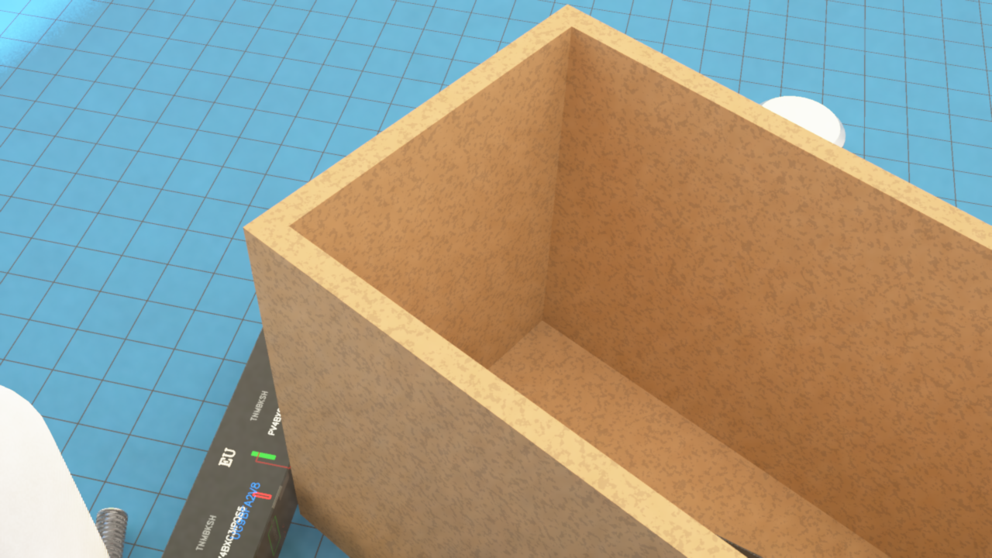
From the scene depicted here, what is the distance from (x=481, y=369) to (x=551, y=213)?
9.30 inches

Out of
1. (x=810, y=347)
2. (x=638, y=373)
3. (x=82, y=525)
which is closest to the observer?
(x=82, y=525)

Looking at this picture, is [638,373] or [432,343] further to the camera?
[638,373]

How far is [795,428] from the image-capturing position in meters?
0.579

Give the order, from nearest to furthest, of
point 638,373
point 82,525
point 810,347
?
point 82,525 → point 810,347 → point 638,373

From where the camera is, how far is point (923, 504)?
0.546 m

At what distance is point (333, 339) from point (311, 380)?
0.048 metres

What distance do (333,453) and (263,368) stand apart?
11.8cm

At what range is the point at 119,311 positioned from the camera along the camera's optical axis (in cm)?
68.2

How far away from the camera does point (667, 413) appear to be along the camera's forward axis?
0.642 metres

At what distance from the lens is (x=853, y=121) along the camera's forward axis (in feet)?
2.696

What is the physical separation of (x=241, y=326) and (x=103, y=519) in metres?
0.150

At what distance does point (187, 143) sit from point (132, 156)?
0.039m

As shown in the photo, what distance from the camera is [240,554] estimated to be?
53.5 cm

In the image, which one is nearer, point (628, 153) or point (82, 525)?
point (82, 525)

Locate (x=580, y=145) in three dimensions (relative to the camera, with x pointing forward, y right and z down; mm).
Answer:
(565, 43, -68)

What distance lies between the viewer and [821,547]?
23.18 inches

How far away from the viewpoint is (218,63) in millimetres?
842

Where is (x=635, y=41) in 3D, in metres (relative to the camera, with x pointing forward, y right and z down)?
(0.515, 0.064, -0.109)

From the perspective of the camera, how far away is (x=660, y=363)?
627 mm

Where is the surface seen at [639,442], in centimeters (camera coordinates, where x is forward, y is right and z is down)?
(62.8, 8.1, 9.2)

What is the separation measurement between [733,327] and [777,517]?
4.45 inches

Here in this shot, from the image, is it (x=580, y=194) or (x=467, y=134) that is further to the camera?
(x=580, y=194)
